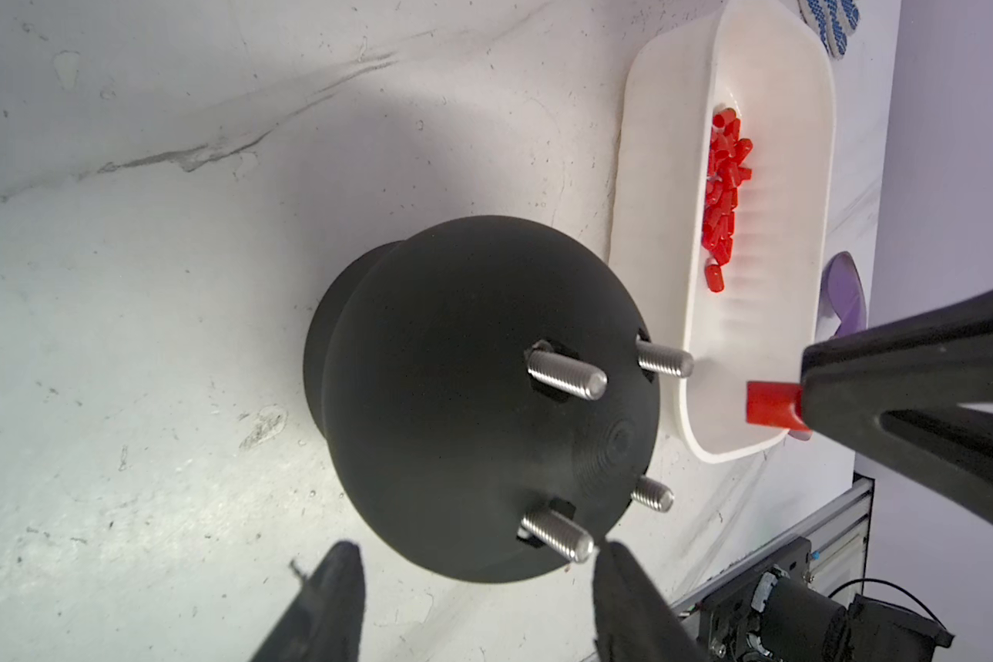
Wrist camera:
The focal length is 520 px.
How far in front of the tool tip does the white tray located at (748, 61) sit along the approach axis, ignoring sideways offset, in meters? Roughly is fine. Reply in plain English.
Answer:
Ignoring sideways offset, the white tray located at (748, 61) is ahead of the fingertips along the gripper's pointing direction by 0.31 m.
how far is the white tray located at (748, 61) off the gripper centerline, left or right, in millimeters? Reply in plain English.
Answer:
The arm's lateral step to align the jaws with the white tray located at (748, 61) is 177 mm to the right.
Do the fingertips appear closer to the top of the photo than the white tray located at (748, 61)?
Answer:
No.
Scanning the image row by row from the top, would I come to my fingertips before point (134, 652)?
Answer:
Yes.
